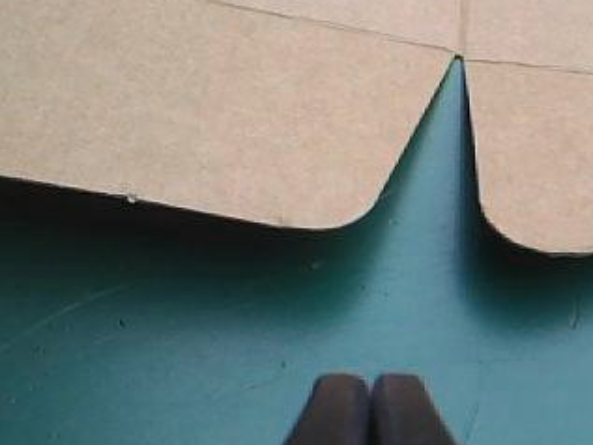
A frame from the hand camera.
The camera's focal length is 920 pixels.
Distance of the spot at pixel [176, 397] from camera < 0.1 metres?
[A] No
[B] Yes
A
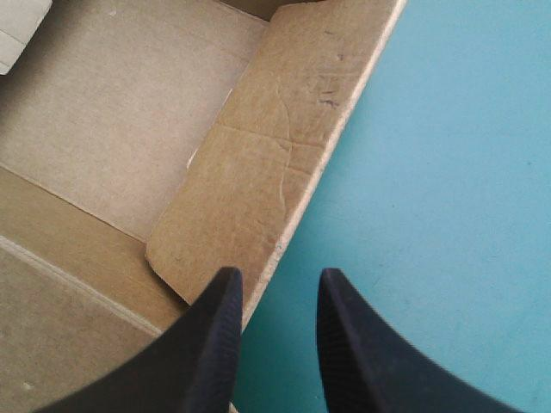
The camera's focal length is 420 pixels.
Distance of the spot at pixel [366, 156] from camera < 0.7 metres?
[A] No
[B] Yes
B
